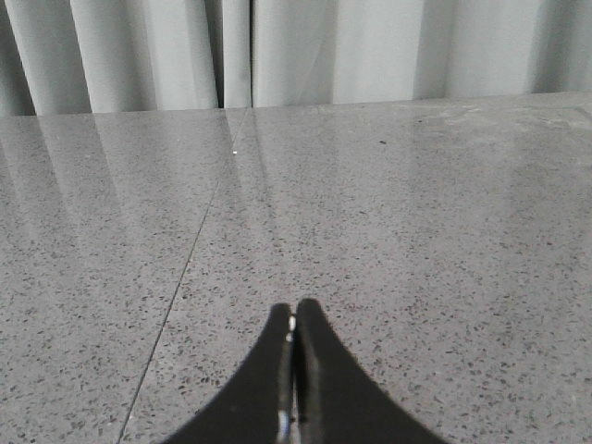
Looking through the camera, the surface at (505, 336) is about 0.23 meters away.
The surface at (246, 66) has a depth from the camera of 0.65 meters.
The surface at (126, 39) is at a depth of 0.67 meters.
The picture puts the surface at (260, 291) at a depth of 0.27 meters.
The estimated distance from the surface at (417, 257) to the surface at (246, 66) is 0.46 meters.
